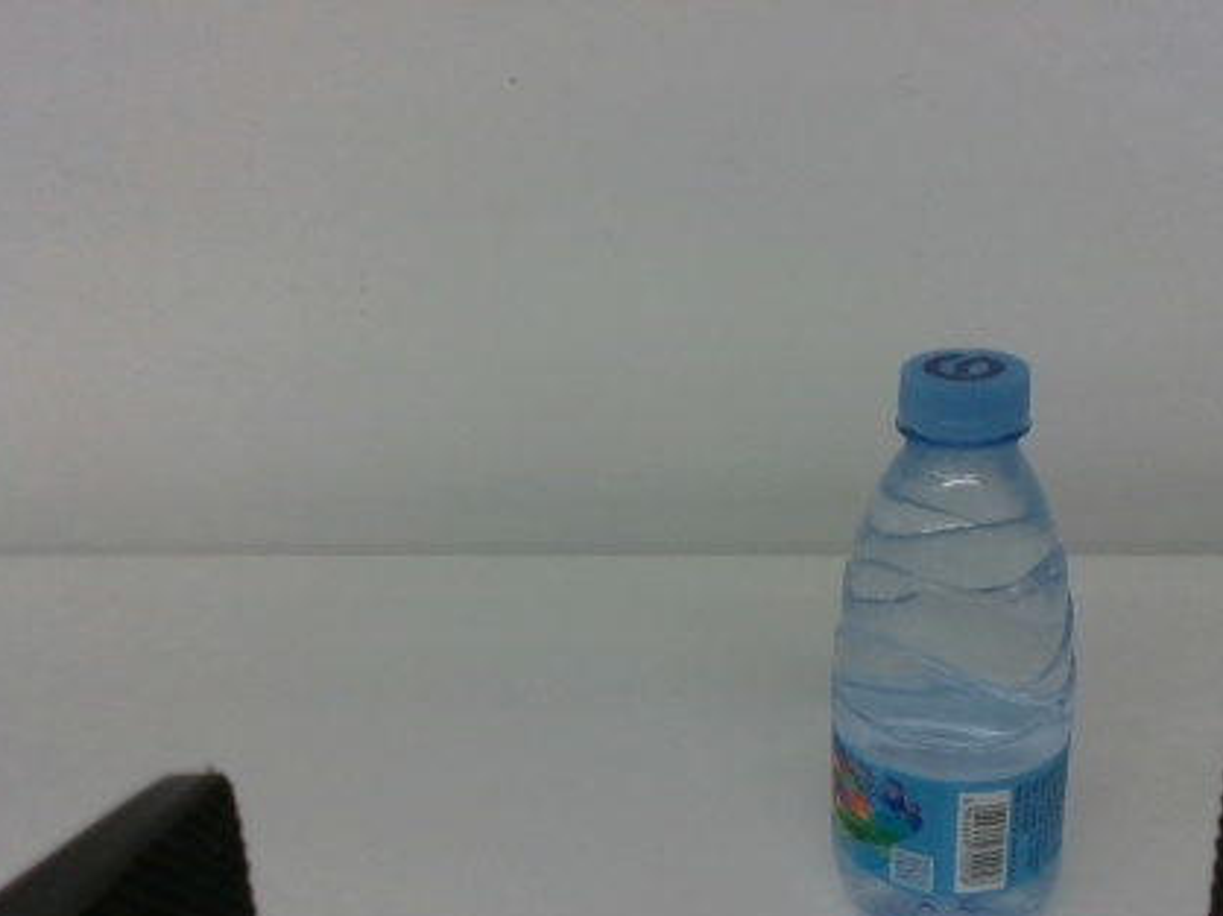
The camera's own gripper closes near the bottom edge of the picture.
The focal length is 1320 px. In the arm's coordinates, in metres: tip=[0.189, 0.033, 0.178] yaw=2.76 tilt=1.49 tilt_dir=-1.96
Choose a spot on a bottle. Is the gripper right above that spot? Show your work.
Bottle: at (966, 689)
Spot straight below the gripper: below the image
Gap right in the image ≈ 0.066 m
Gap up in the image ≈ 0.195 m
Image right, in the arm's axes = (cos(yaw), sin(yaw)) = (cos(2.76), sin(2.76)) = (-0.928, 0.372)
Image up, in the arm's axes = (-sin(yaw), cos(yaw)) = (-0.372, -0.928)
Move = gap right · image right + gap up · image up = 0.066 · (-0.928, 0.372) + 0.195 · (-0.372, -0.928) = (-0.134, -0.156) m
Goal = tip + move = (0.189, 0.033) + (-0.134, -0.156) = (0.055, -0.123) m
Length of the move = √((-0.134)² + (-0.156)²) = 0.206 m
Lined up (within 0.02 m)? 0.206 ≥ 0.02, so no
